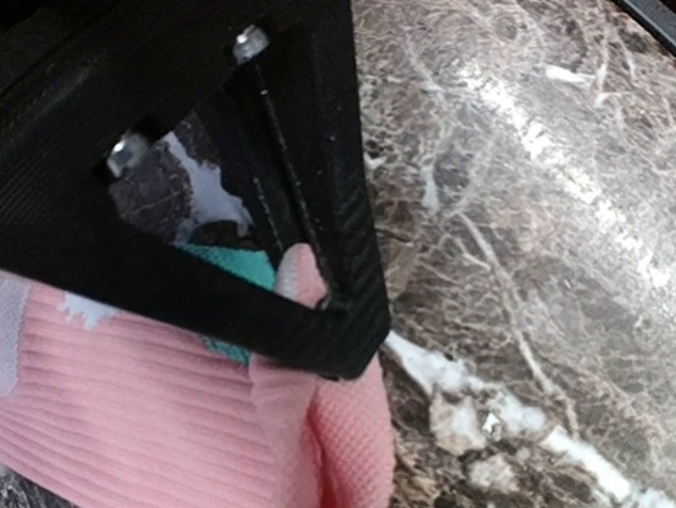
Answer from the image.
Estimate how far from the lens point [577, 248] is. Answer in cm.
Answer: 9.9
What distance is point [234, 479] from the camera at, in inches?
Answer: 4.3
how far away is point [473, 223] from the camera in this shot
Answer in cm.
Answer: 10.7
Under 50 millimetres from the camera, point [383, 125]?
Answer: No.
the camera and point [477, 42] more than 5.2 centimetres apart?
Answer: Yes.
